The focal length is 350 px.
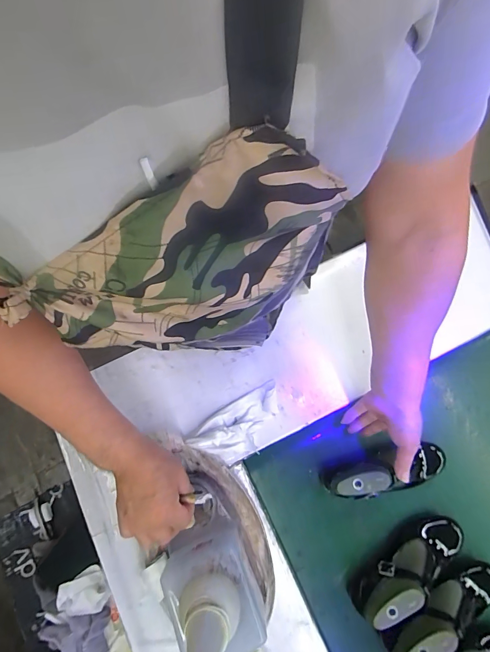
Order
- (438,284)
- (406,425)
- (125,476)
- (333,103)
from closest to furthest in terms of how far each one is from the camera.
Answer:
1. (333,103)
2. (438,284)
3. (125,476)
4. (406,425)

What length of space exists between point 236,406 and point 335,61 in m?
0.505

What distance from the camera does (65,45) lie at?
12.3 cm

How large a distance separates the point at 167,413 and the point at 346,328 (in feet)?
1.125

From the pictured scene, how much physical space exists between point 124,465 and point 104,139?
14.31 inches

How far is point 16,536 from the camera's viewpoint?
0.646 metres

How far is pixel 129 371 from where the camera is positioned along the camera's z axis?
601mm

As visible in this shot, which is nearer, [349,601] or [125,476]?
[125,476]

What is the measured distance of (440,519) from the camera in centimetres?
60.2

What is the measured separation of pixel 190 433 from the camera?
1.925 feet

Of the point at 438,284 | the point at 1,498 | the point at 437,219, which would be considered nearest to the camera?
the point at 437,219

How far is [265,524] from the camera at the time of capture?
0.548 metres

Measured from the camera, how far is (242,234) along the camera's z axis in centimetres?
24.4

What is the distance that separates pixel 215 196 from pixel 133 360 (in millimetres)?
460

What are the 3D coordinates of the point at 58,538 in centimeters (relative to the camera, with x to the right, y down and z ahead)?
(-33.4, 38.1, 63.0)

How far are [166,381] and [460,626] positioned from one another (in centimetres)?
56.8

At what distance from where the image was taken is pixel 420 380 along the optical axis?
1.447 feet

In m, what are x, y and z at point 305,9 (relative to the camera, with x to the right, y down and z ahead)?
(0.023, -0.119, 0.131)

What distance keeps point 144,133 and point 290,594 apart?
0.629m

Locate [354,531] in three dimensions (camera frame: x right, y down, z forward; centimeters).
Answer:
(19.3, 36.3, 62.0)

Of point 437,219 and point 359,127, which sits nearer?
point 359,127

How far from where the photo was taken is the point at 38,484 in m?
1.256

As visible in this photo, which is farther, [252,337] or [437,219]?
[252,337]
